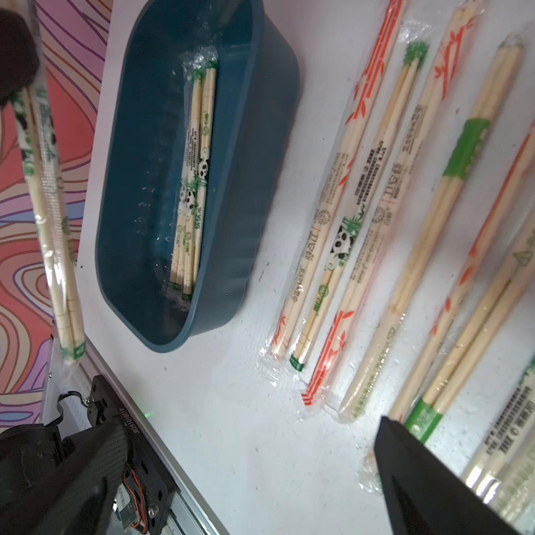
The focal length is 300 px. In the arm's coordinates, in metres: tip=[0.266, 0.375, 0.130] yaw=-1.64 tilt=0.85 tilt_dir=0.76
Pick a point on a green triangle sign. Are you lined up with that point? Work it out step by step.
Green triangle sign: at (534, 454)
Going straight down, the gripper lands at: (374, 371)
Offset right in the picture ≈ 0.068 m
Offset up in the picture ≈ -0.024 m
Picture right, in the arm's axes = (cos(yaw), sin(yaw)) = (cos(-1.64), sin(-1.64)) = (-0.069, -0.998)
Picture up, in the arm's axes = (-sin(yaw), cos(yaw)) = (0.998, -0.069)
Move = offset right × picture right + offset up × picture up = 0.068 × (-0.069, -0.998) + (-0.024) × (0.998, -0.069) = (-0.029, -0.066) m
Goal = tip + move = (0.266, 0.375) + (-0.029, -0.066) = (0.237, 0.309) m
Distance to move = √((-0.029)² + (-0.066)²) = 0.072 m
Lined up (within 0.02 m)? 0.072 ≥ 0.02, so no
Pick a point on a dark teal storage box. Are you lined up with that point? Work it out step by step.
Dark teal storage box: at (177, 25)
Going straight down, the gripper lands at: (374, 371)
Offset right in the picture ≈ -0.144 m
Offset up in the picture ≈ 0.254 m
Picture right, in the arm's axes = (cos(yaw), sin(yaw)) = (cos(-1.64), sin(-1.64)) = (-0.069, -0.998)
Picture up, in the arm's axes = (-sin(yaw), cos(yaw)) = (0.998, -0.069)
Move = offset right × picture right + offset up × picture up = -0.144 × (-0.069, -0.998) + 0.254 × (0.998, -0.069) = (0.263, 0.126) m
Goal = tip + move = (0.266, 0.375) + (0.263, 0.126) = (0.529, 0.501) m
Distance to move = √(0.263² + 0.126²) = 0.292 m
Lined up (within 0.02 m)? 0.292 ≥ 0.02, so no
